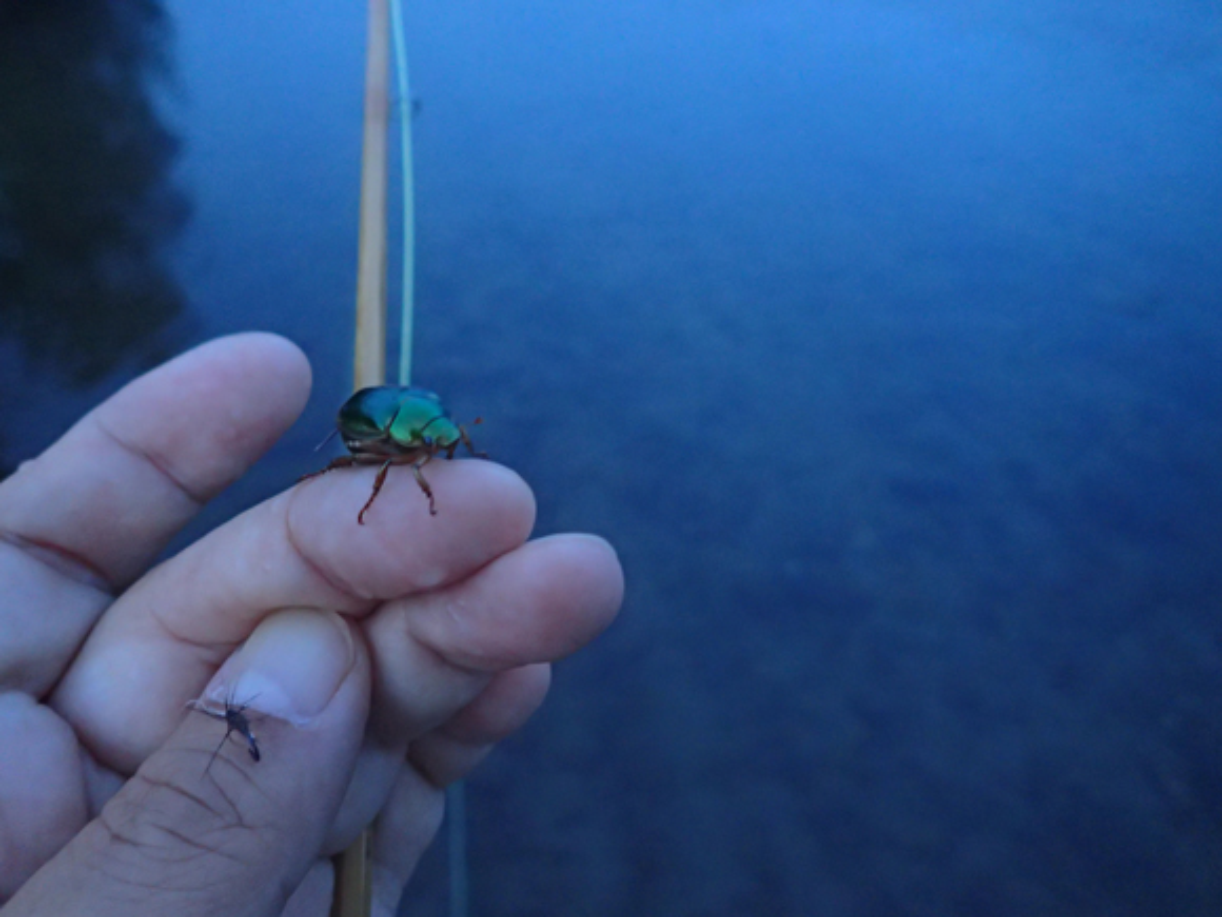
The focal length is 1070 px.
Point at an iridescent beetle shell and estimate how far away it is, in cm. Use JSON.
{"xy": [397, 435], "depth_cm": 13.2}
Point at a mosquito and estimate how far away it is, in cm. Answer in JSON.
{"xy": [232, 726], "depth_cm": 11.8}
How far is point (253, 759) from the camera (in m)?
0.117
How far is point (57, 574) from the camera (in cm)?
15.2
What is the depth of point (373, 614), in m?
0.143
